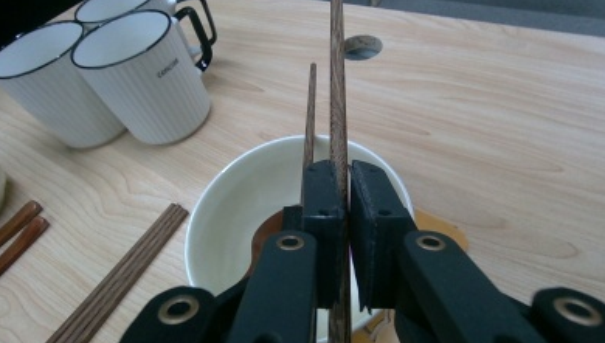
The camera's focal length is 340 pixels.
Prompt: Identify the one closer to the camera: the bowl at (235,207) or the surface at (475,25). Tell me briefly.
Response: It looks like the bowl at (235,207) is nearer.

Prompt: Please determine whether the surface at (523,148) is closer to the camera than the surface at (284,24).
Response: Yes

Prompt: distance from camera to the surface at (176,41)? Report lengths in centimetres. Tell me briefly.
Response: Depth: 28.8cm.

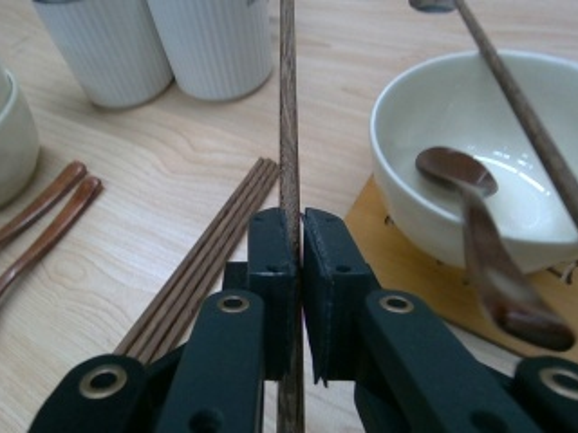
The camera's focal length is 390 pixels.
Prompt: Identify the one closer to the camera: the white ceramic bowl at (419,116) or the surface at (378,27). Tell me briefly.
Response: It looks like the white ceramic bowl at (419,116) is nearer.

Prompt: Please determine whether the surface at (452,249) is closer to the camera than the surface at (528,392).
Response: No

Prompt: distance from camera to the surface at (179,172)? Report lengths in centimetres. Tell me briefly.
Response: Depth: 27.8cm.

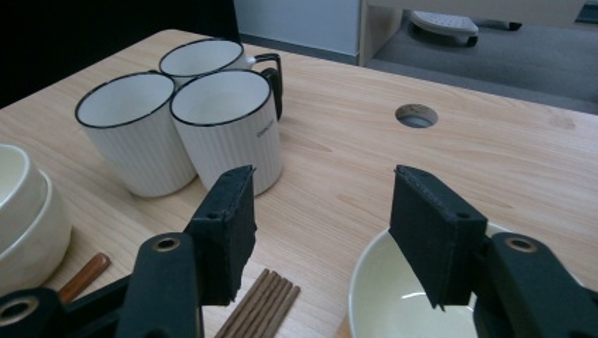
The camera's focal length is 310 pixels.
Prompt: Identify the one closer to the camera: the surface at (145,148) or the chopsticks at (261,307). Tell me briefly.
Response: It looks like the chopsticks at (261,307) is nearer.

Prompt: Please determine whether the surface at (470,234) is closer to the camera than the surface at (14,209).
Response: Yes

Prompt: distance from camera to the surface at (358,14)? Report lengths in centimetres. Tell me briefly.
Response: Depth: 143.8cm.

